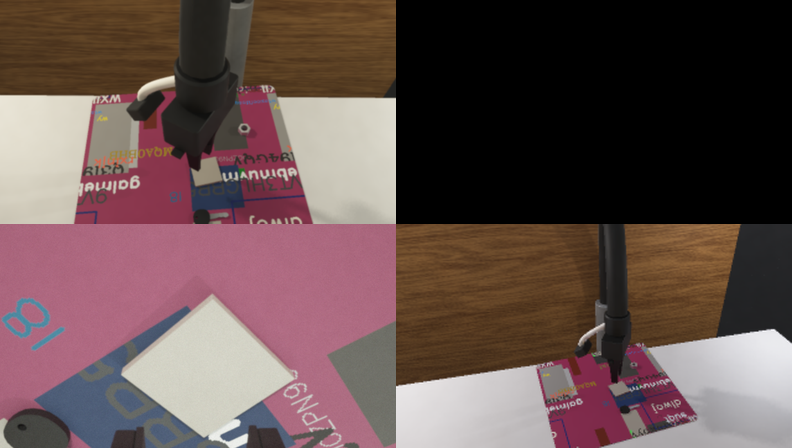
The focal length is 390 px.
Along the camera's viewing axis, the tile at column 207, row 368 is 14 cm out.
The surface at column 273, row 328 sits 14 cm from the camera.
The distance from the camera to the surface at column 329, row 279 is 13 cm.
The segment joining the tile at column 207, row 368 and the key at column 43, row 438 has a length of 8 cm.
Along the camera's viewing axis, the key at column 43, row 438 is 16 cm out.
